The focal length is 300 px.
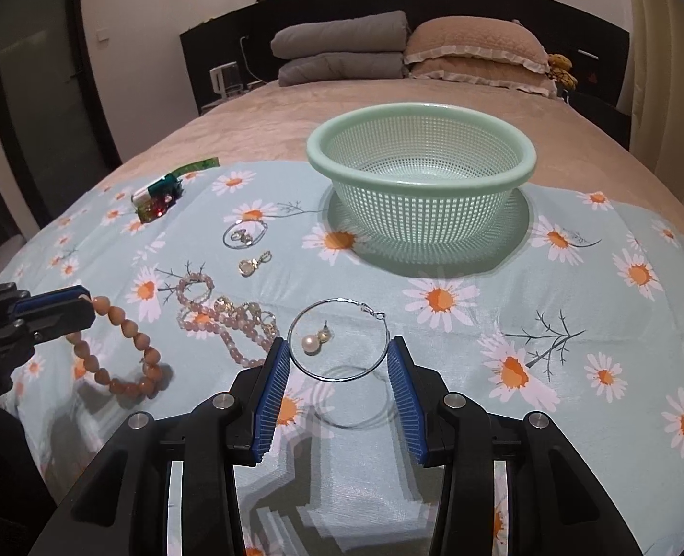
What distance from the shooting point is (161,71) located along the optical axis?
140.3 cm

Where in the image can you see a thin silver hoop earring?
[338, 337]

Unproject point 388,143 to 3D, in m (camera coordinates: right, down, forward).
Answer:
(0.056, -0.160, 0.324)

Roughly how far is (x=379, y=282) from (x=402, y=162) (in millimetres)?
192

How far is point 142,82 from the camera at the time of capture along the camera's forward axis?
1295 mm

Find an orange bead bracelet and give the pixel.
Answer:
(120, 337)

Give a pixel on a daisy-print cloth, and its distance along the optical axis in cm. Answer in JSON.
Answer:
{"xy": [575, 385], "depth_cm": 13.6}

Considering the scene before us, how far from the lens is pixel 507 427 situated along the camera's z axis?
6.5 cm

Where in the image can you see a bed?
[249, 117]

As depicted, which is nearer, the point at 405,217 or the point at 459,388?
the point at 459,388

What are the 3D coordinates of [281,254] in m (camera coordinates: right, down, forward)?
(-0.053, -0.021, 0.252)

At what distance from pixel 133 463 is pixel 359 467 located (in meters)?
0.112

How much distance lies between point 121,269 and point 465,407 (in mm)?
347

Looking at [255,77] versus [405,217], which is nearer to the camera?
[405,217]

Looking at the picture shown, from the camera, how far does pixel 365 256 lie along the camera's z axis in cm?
23.9

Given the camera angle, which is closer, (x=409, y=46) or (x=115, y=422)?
(x=115, y=422)

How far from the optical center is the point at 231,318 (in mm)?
209

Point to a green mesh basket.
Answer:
(424,203)

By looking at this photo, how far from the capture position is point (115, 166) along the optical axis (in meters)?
1.337

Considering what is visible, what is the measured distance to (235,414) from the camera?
74 millimetres

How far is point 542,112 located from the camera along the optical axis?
599mm

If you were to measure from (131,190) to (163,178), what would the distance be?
6.82 inches
